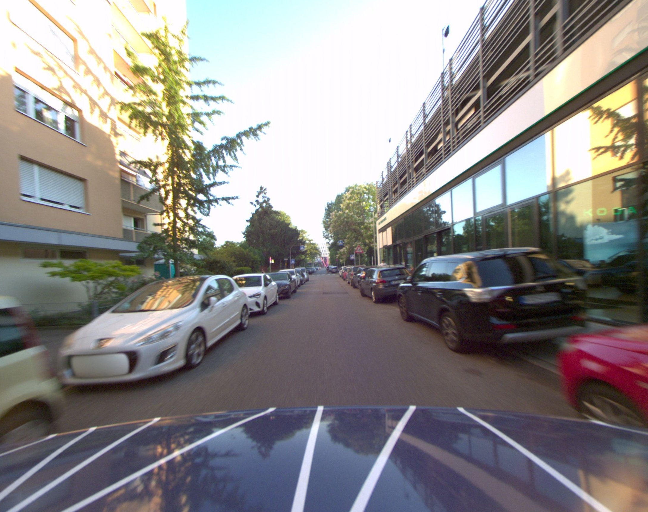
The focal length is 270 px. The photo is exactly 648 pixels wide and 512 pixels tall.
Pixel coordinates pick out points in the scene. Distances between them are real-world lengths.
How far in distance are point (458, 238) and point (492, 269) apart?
56.9 metres

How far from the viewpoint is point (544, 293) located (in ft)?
12.2

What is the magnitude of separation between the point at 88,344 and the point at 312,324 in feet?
16.5

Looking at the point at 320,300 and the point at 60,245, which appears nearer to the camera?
the point at 60,245

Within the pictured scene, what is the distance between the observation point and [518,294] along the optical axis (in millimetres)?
3880

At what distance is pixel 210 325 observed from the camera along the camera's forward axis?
196 inches

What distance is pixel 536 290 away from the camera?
380 cm

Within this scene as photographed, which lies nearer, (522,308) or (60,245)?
(522,308)

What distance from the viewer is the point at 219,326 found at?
5.36m

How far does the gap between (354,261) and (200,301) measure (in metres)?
58.3

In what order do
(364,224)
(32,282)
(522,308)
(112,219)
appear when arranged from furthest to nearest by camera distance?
1. (364,224)
2. (112,219)
3. (32,282)
4. (522,308)

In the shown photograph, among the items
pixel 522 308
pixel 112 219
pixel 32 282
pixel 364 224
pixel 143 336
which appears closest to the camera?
pixel 522 308

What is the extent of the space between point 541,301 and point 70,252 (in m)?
14.1

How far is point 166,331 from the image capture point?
4.02m

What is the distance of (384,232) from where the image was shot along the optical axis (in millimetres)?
24896

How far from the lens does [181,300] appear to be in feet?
16.3

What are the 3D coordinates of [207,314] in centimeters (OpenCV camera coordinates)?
(-213, 108, 490)

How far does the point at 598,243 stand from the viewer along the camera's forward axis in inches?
721

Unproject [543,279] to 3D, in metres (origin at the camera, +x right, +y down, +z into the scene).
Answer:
(3.01, 0.34, 3.74)

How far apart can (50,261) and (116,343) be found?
8.87 metres

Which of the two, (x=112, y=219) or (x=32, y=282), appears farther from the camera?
(x=112, y=219)

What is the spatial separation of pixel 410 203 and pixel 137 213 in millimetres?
17806

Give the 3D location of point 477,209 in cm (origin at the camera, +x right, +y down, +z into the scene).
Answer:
(554, -163, 996)
